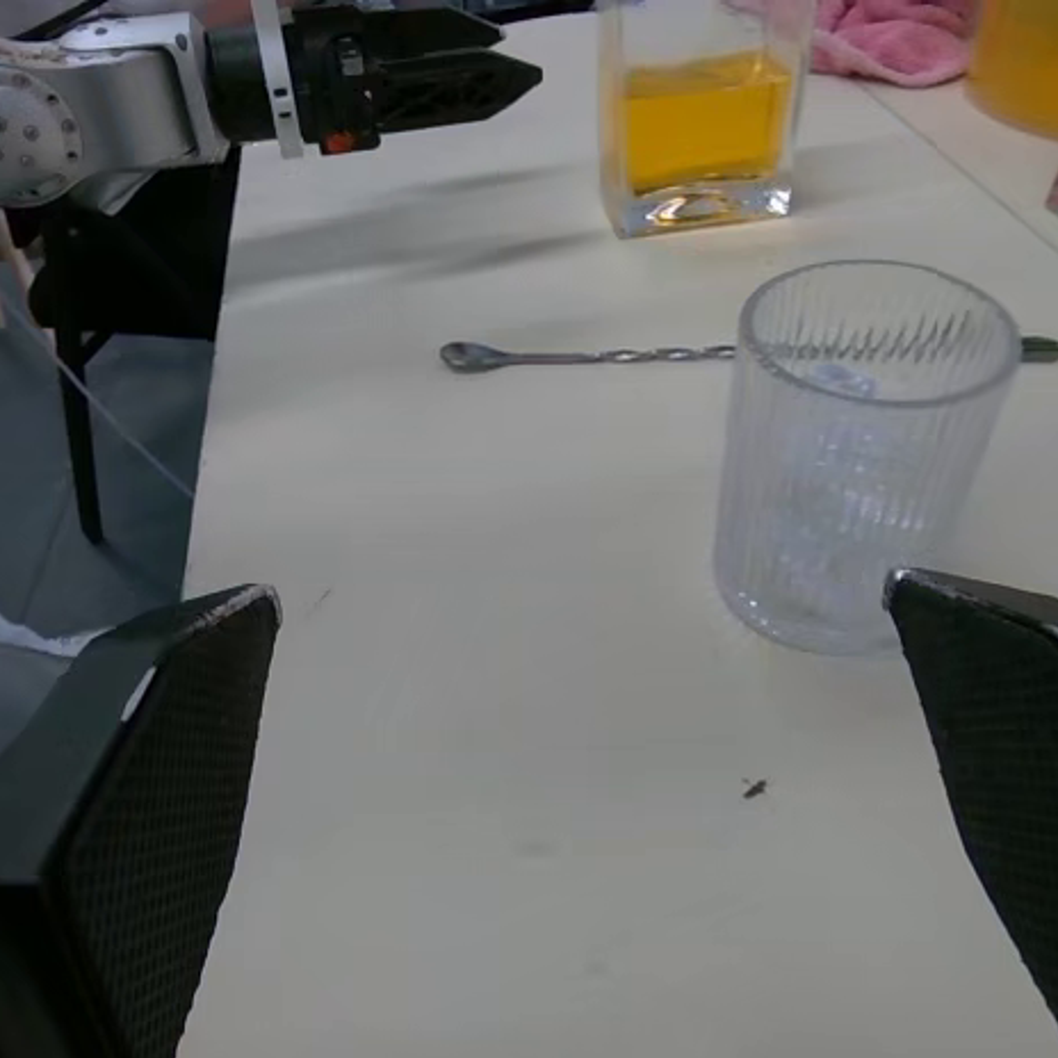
Before the grasp: does the liquid seen at (705, 119) fit within a 4 centimetres grip aperture? (yes/no)

No.

Find the distance between the liquid seen at (705, 119) and the camera.

41 centimetres.

Let me know the length of the liquid seen at (705, 119).

8 centimetres.

